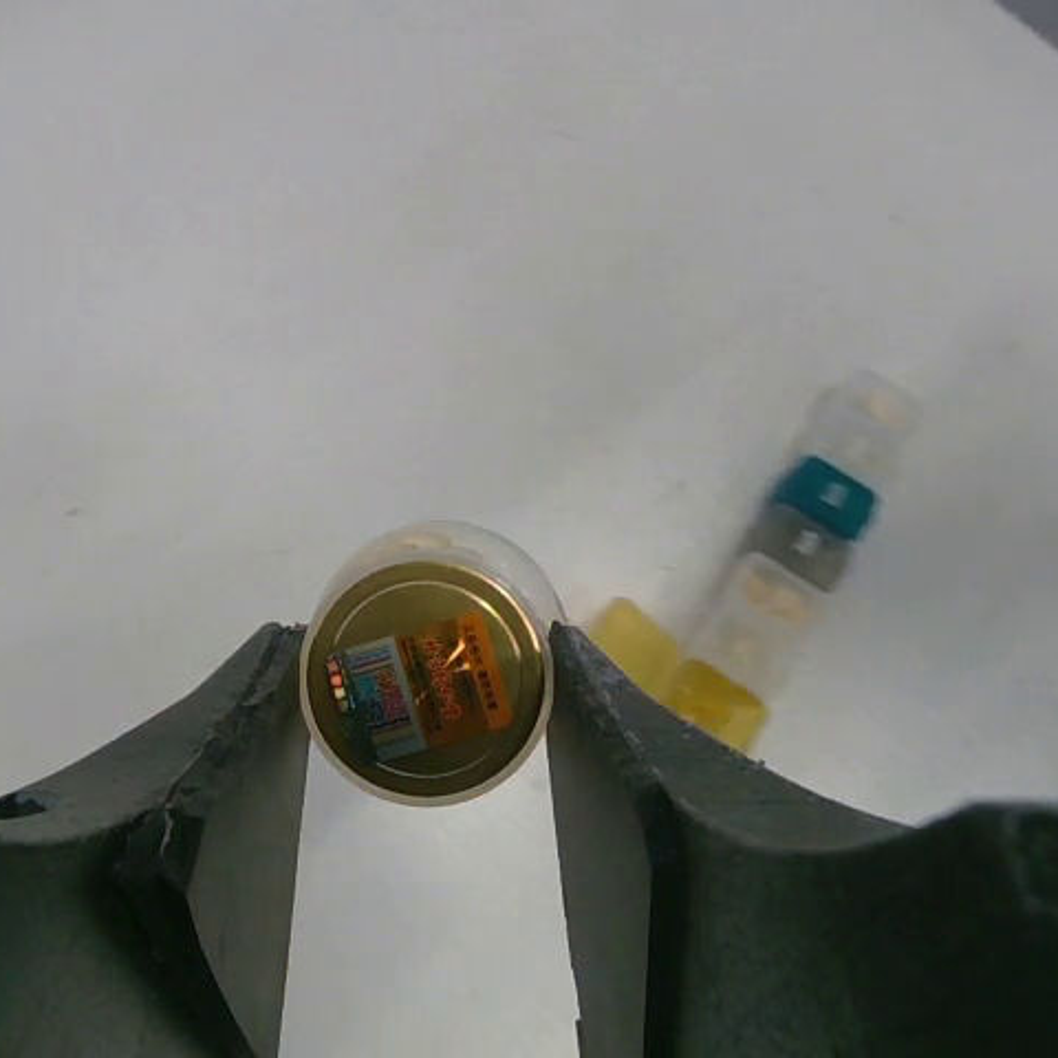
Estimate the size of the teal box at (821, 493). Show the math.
Real span ≈ 4.1 cm
Edge pixels: (788, 475), (869, 520)
Apparent span = √((869 - 788)² + (520 - 475)²) = 93 px
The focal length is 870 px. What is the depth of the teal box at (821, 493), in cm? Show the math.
Depth = focal length · real span / apparent span = 870 · 4.1 / 93 = 38.4 cm
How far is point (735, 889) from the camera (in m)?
0.054
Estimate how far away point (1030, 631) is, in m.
0.404
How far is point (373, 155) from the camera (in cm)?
44.8
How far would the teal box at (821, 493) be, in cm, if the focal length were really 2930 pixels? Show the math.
Depth = focal length · real span / apparent span = 2930 · 4.1 / 93 = 129.2 cm
